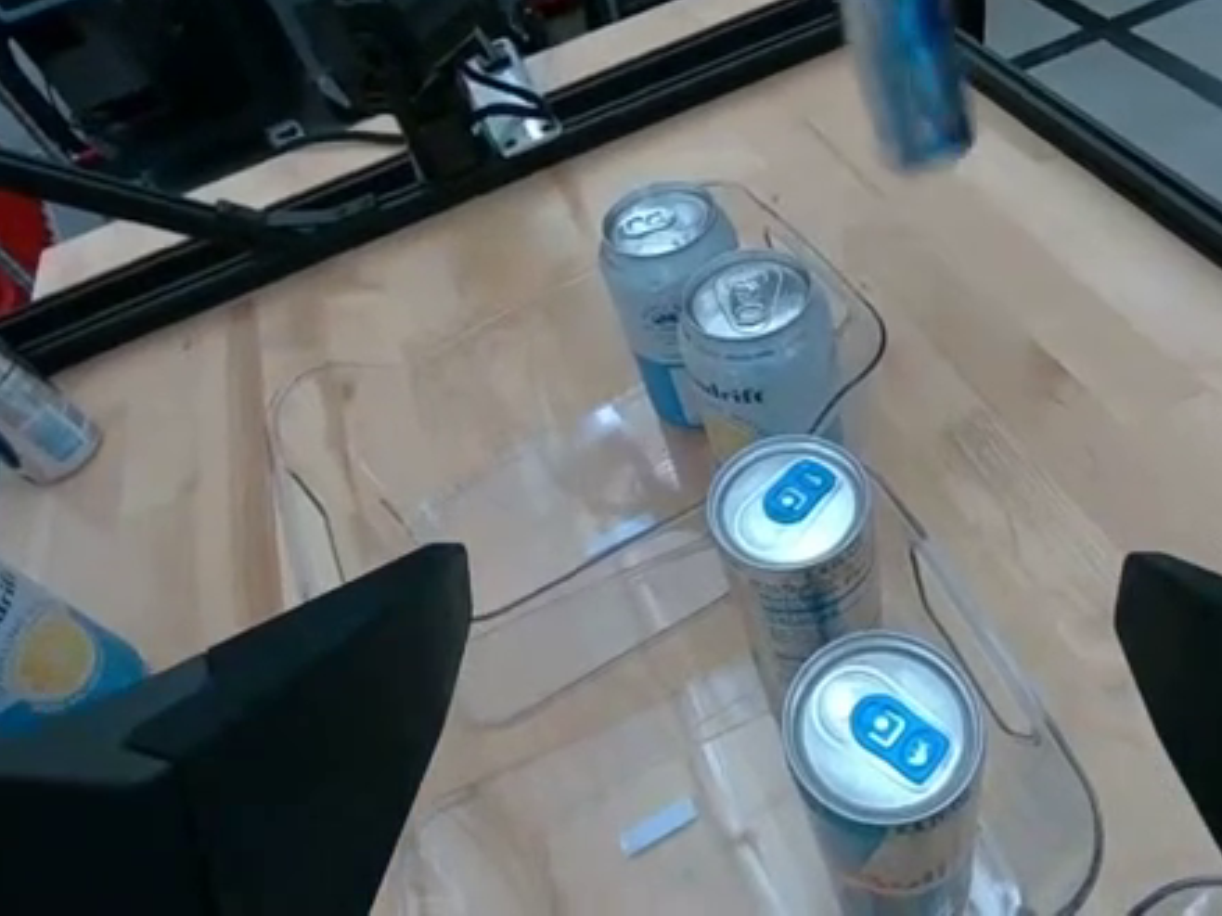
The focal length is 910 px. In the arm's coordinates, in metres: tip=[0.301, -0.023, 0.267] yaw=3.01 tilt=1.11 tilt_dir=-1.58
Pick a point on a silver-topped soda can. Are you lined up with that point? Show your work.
Silver-topped soda can: at (669, 232)
Spot straight below the gripper: below the image
Error right in the image ≈ -0.069 m
Error up in the image ≈ 0.273 m
Image right, in the arm's axes = (cos(yaw), sin(yaw)) = (cos(3.01), sin(3.01)) = (-0.991, 0.131)
Image up, in the arm's axes = (-sin(yaw), cos(yaw)) = (-0.131, -0.991)
Move = error right * image right + error up * image up = -0.069 * (-0.991, 0.131) + 0.273 * (-0.131, -0.991) = (0.033, -0.280) m
Goal = tip + move = (0.301, -0.023) + (0.033, -0.280) = (0.334, -0.303) m
Distance to move = sqrt(0.033^2 + (-0.280)^2) = 0.282 m
Lined up (within 0.02 m)? 0.282 >= 0.02, so no
